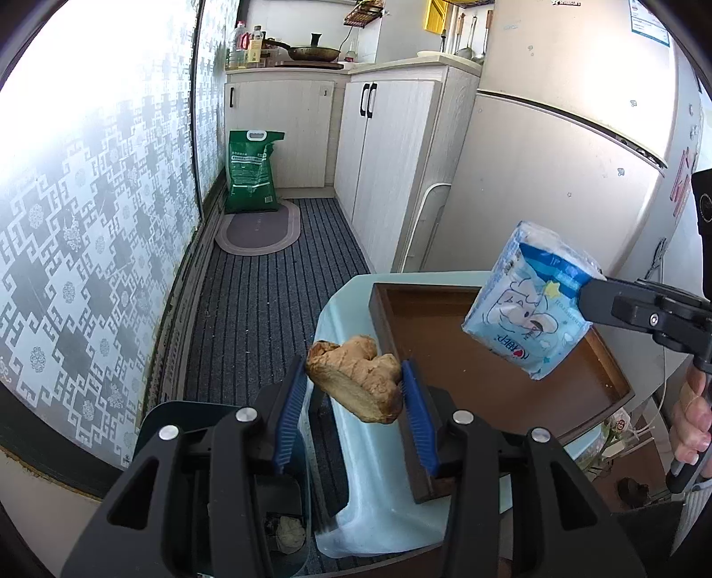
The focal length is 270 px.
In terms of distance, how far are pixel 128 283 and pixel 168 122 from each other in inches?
17.37

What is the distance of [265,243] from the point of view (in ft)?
3.47

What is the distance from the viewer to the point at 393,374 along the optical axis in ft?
0.36

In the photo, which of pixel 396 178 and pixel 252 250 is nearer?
pixel 396 178

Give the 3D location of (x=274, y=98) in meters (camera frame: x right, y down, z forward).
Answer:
(-0.372, -0.926, 1.009)

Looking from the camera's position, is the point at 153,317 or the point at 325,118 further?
the point at 325,118

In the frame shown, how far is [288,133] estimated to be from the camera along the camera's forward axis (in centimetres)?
115.3

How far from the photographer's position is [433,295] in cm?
24.7

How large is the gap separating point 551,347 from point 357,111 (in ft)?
3.67

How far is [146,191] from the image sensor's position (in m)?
0.44

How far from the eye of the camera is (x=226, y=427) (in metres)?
0.07

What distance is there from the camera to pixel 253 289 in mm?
858

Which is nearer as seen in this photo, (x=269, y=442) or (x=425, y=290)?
(x=269, y=442)

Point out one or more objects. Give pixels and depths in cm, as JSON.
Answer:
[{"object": "dark trash bin", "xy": [285, 495], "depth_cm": 42.2}, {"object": "green bag", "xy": [252, 171], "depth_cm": 114.4}, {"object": "pale blue table", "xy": [383, 498], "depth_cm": 13.4}, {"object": "mat", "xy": [258, 227], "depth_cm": 114.8}, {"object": "fridge", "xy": [556, 169], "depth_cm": 28.0}]

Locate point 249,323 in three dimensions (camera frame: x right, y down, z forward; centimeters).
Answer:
(-30.0, 8.6, 75.2)

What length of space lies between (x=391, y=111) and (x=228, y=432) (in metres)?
0.81

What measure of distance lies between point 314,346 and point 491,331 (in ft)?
0.29

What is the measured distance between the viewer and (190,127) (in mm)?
646
